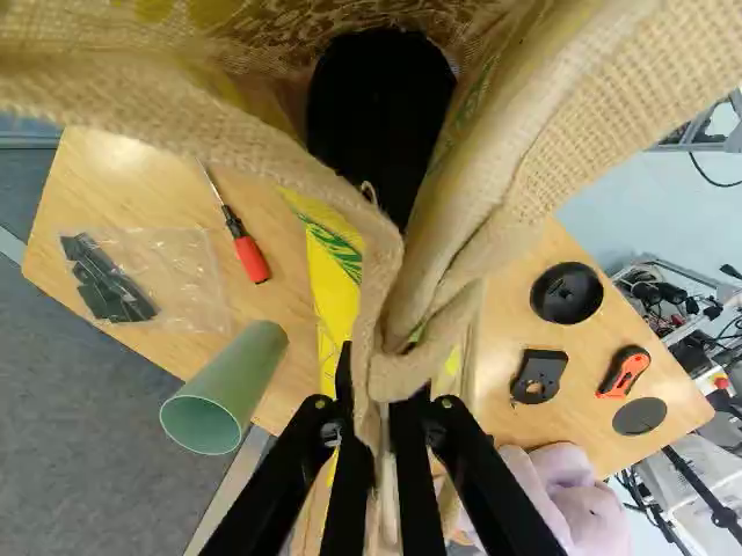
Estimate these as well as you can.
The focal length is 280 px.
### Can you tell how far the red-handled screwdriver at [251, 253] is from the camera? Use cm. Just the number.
38.0

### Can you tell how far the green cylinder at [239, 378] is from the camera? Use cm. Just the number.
32.6

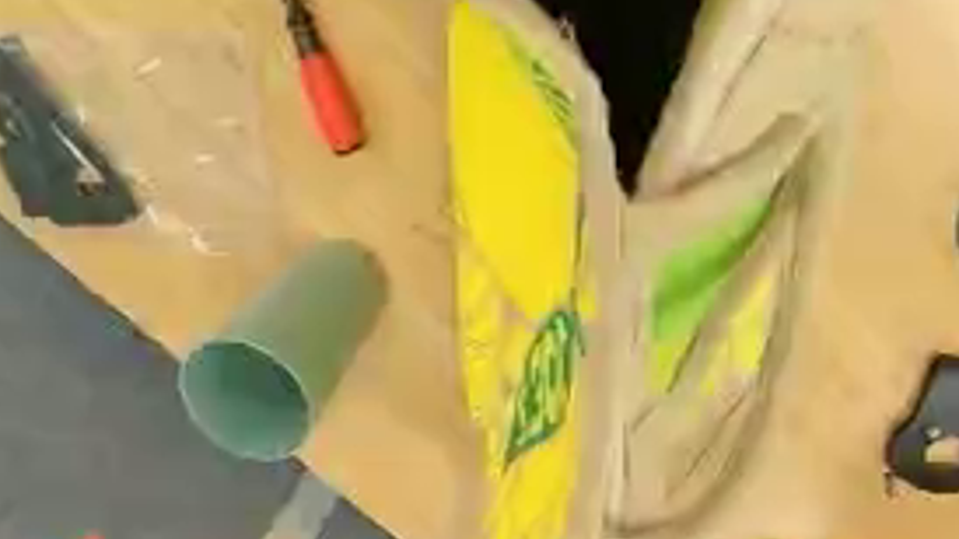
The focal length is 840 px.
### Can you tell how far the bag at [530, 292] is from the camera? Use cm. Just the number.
45.4

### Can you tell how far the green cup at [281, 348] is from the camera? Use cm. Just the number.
49.7

